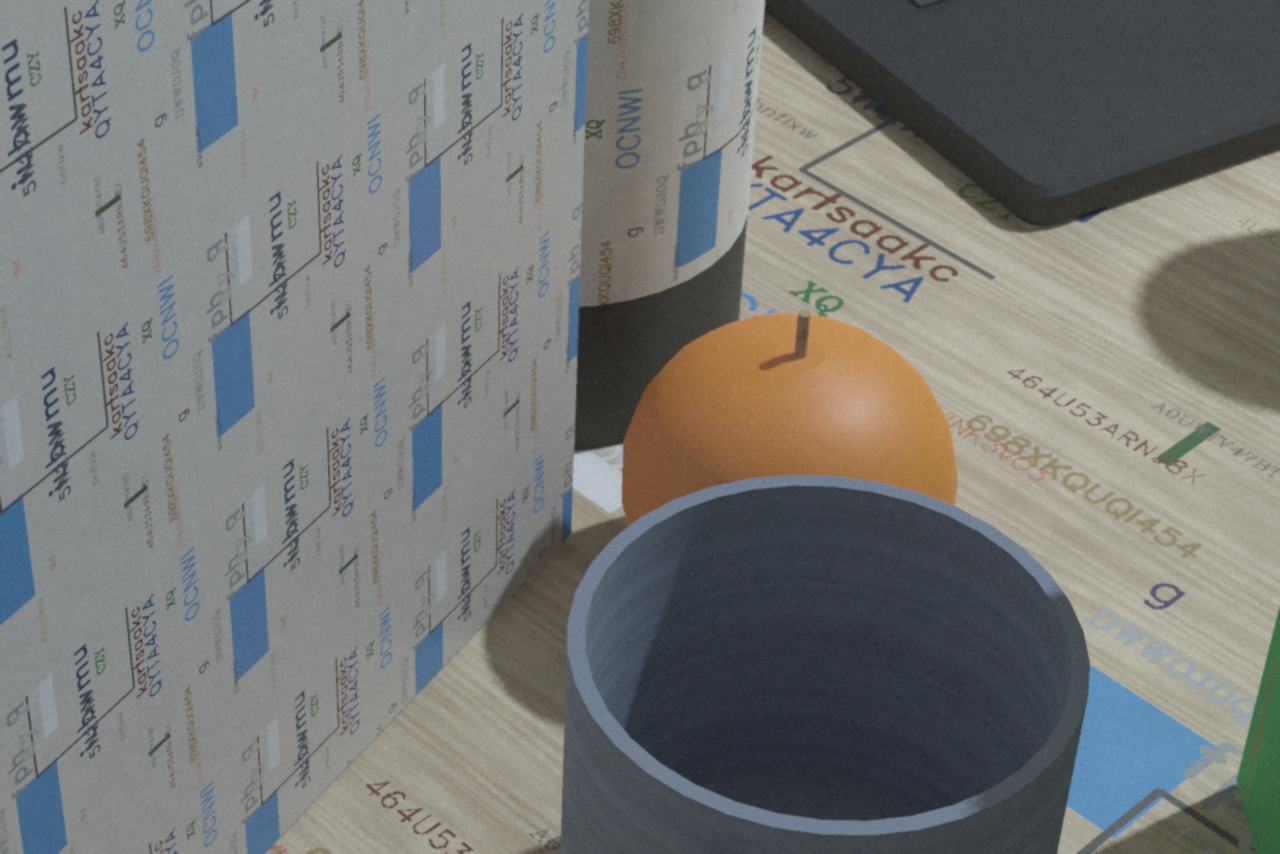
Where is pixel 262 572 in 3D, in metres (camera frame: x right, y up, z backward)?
(-0.066, -0.025, -0.484)

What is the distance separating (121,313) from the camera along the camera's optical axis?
16.44 inches

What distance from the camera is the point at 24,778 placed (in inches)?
17.31

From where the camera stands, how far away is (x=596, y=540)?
598 millimetres

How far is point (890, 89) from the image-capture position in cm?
72.9

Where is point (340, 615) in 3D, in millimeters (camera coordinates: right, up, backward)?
(-56, -35, -516)

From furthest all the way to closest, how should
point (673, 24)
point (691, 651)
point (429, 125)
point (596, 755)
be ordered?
1. point (673, 24)
2. point (691, 651)
3. point (429, 125)
4. point (596, 755)

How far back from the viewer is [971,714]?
1.672 feet

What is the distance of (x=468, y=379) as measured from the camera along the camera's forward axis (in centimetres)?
52.8

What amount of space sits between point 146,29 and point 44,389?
55 millimetres

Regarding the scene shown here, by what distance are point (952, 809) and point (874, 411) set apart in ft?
0.407

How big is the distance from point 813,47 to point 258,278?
1.100 ft

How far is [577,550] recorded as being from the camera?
59.5cm

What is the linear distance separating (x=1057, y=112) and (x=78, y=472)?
36.4 cm

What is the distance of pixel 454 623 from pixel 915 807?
0.100 meters

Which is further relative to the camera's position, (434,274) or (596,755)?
(434,274)

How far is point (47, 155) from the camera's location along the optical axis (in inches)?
15.26

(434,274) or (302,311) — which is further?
(434,274)

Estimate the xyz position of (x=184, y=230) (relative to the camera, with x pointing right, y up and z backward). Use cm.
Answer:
(-6.9, 3.0, -42.5)

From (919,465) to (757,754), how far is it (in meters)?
0.065

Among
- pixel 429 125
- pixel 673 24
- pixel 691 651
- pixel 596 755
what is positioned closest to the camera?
pixel 596 755

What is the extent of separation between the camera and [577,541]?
1.961ft
